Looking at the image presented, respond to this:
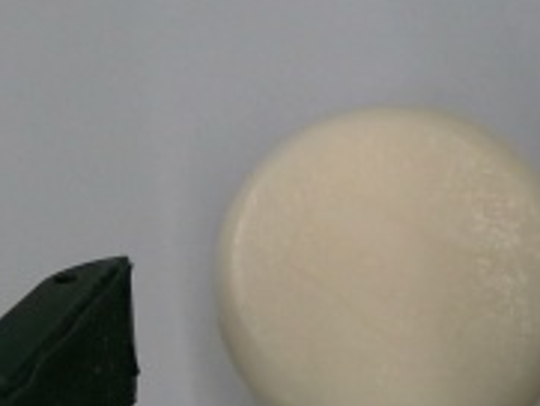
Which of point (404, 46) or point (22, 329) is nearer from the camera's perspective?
point (22, 329)

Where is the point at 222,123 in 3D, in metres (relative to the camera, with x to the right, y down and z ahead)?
(-0.011, -0.019, 0.161)

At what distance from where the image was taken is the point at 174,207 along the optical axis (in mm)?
155

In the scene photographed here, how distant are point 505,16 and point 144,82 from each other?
0.09 metres

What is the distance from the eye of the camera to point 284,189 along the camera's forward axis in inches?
4.52

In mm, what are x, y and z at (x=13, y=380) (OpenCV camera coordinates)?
(-25, 18, 65)

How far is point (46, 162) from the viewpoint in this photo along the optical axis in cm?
16.3

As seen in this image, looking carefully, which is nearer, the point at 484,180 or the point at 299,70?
the point at 484,180

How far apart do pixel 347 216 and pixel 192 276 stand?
0.05 metres

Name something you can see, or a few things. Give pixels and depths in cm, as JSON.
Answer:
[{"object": "round soap bar", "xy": [395, 282], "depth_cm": 10.7}]

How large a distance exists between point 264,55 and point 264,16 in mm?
11

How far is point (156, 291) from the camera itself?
150 mm

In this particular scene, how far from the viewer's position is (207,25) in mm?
170

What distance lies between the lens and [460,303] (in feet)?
0.34

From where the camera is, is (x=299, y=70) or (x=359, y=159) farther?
(x=299, y=70)

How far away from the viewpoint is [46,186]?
6.33 inches

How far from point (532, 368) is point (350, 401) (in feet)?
0.10

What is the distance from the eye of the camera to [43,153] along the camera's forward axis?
164 mm
